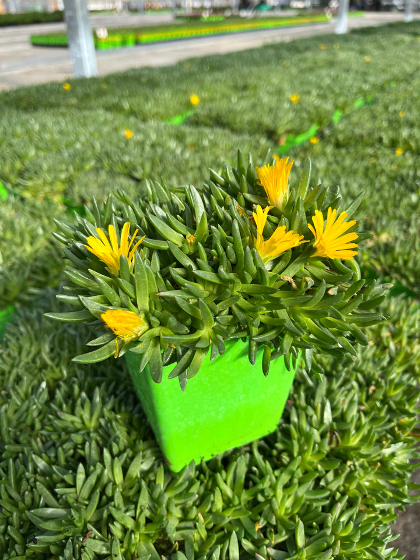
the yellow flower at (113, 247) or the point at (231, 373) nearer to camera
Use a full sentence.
Looking at the yellow flower at (113, 247) and the point at (231, 373), what sits nearer the lens is the yellow flower at (113, 247).
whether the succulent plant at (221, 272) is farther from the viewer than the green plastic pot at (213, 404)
no
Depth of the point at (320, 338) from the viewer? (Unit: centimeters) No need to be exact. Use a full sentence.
The point at (320, 338) lies at roughly 30 cm from the camera.
